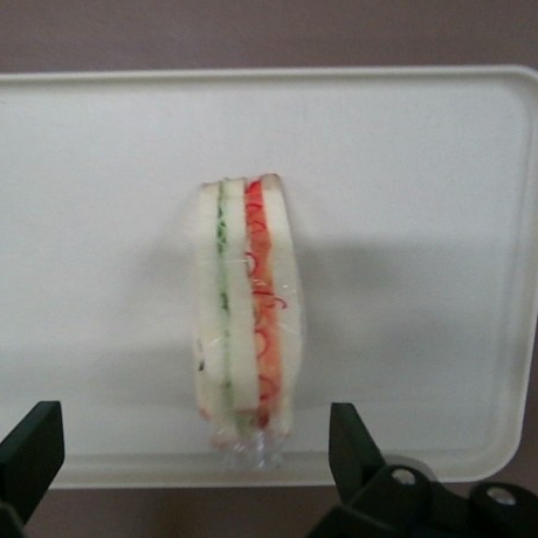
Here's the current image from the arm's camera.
Query: What's the remaining forward stroke to the sandwich?
1) 5.4 centimetres
2) 3.0 centimetres
Result: 1
Query: In the end effector's frame, where vertically is the sandwich compared with the gripper's line of pointing?
Result: up: 1.3 centimetres
Query: left or right of the gripper, the sandwich?
1) left
2) right
Result: 2
